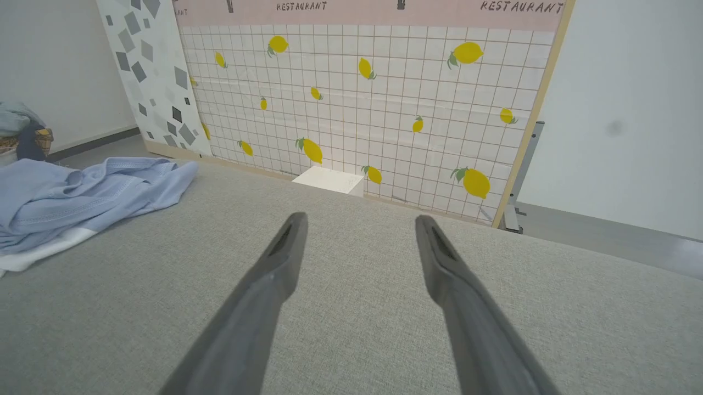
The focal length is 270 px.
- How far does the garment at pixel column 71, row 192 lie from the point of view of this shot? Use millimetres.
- approx. 331 mm
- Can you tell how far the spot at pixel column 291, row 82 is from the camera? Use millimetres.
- approx. 937 mm
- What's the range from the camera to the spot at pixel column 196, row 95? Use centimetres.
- approx. 114.9 cm
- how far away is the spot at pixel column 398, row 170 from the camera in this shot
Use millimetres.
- approx. 927 mm
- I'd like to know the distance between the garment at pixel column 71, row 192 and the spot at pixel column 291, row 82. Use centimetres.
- approx. 73.7 cm
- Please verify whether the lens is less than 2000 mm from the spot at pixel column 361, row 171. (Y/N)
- Y
